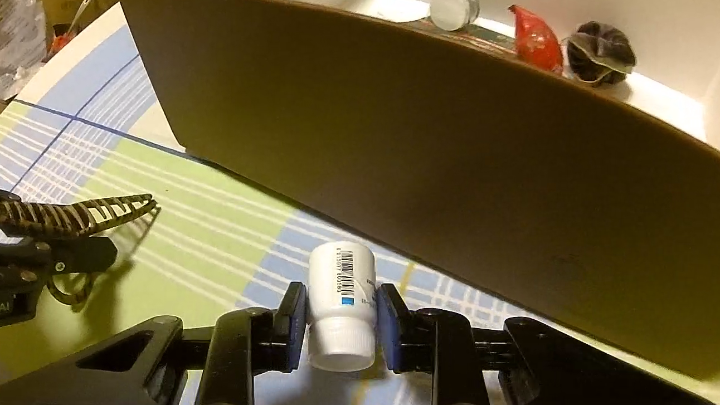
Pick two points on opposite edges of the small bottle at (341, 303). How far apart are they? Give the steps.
Actual size: about 4.4 cm
Edge pixels: (341, 241), (341, 371)
Size in the image = 371 - 241 = 130 px
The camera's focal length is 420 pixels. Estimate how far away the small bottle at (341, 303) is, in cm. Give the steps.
Distance from the camera = focal length * actual size / size in the image = 420 * 4.4 / 130 = 14.2 cm
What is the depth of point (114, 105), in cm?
29.3
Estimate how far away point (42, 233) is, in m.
0.154
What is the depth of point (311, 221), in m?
0.217
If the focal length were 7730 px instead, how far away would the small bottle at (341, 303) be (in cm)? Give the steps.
Distance from the camera = focal length * actual size / size in the image = 7730 * 4.4 / 130 = 261.6 cm
